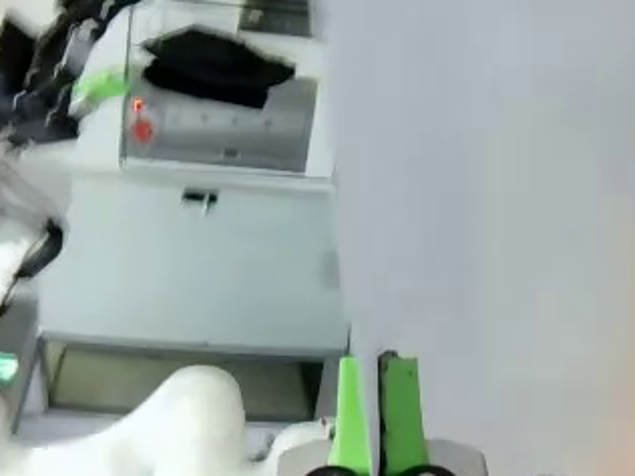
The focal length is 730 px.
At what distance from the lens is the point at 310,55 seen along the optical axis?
4203mm

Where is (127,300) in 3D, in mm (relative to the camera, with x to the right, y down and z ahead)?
(-1278, 429, 4768)

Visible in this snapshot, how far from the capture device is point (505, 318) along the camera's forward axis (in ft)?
0.541

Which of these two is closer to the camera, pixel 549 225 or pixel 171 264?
pixel 549 225

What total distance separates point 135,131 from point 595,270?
436.4 centimetres

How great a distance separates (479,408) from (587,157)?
0.067 m

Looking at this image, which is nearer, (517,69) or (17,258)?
(517,69)

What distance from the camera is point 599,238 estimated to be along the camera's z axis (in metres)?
0.173

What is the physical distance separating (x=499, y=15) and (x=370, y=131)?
38mm

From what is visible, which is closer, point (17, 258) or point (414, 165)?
point (414, 165)

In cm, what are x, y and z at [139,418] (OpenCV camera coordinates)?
(-21.9, 22.3, 85.6)

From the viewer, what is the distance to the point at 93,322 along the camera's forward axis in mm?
4802

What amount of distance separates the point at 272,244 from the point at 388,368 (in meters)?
4.585

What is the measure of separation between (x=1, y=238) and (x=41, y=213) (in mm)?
47

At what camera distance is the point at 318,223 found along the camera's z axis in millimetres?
4691

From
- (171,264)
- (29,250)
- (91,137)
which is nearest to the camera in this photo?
(29,250)

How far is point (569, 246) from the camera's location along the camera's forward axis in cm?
16.9

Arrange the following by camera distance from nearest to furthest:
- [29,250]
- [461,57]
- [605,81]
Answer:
[461,57] → [605,81] → [29,250]

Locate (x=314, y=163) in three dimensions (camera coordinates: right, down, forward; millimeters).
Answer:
(-21, -468, 4570)

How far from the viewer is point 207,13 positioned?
12.849 feet

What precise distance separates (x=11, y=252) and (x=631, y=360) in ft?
1.912

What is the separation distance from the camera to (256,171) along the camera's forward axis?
4.533 meters

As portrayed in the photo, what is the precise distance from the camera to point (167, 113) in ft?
14.104
